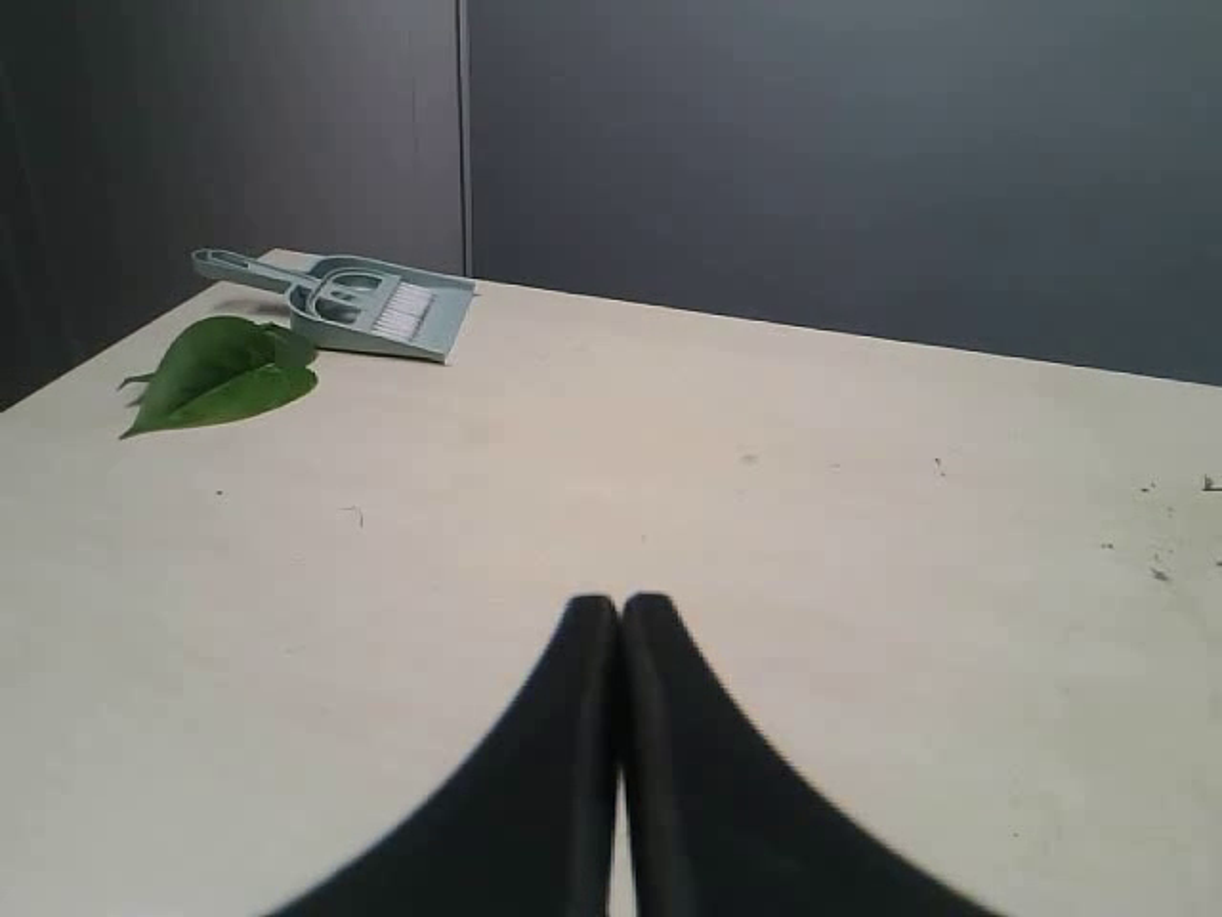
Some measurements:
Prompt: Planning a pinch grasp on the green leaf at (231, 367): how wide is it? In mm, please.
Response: About 94 mm, judging by the image.

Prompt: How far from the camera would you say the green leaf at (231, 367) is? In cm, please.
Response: 55.2 cm, roughly.

